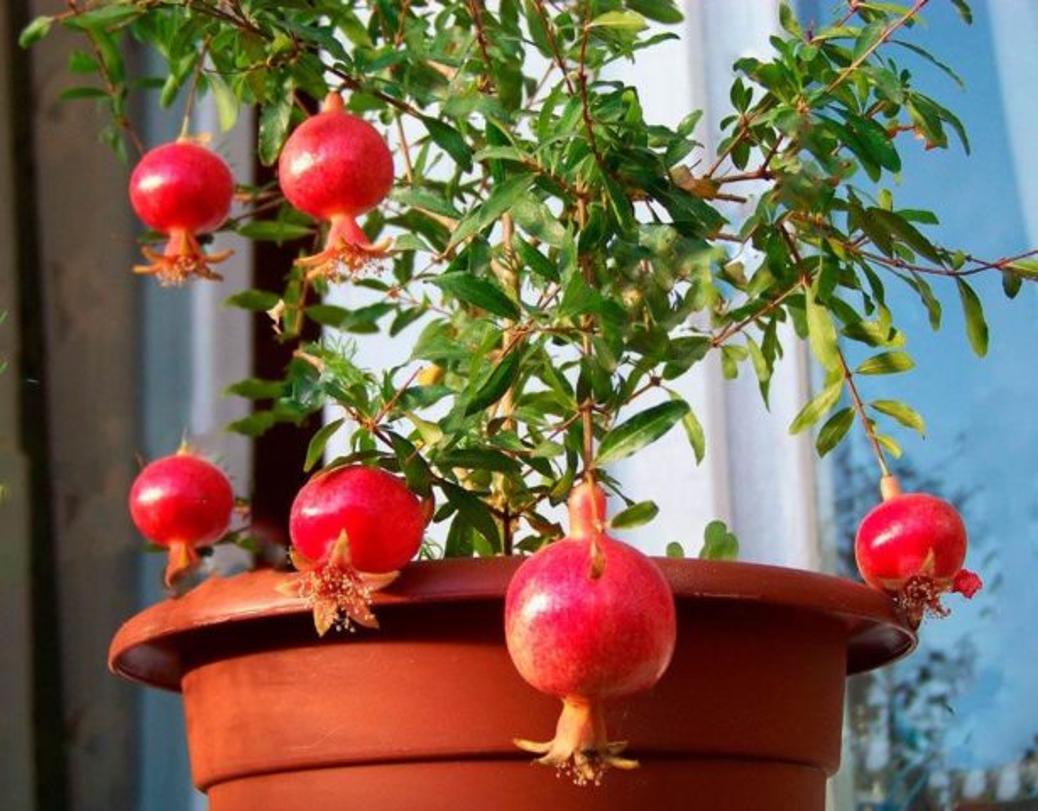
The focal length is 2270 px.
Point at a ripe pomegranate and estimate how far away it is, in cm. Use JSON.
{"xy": [587, 634], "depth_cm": 66.9}
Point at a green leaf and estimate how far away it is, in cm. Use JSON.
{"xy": [639, 431], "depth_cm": 76.8}
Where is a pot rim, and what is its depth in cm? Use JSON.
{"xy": [487, 578], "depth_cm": 75.3}
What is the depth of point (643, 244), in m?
0.825
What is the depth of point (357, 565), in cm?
75.3
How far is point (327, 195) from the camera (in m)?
0.830
